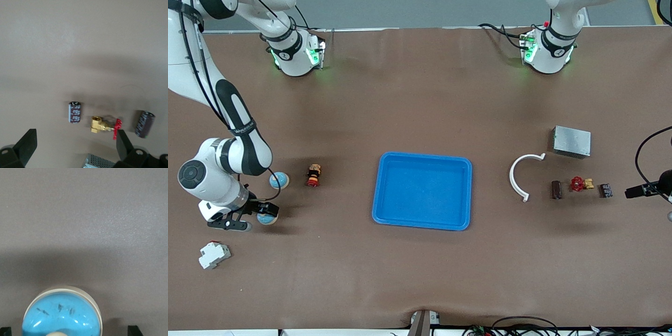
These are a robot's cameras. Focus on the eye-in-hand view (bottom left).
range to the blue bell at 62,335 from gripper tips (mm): 43
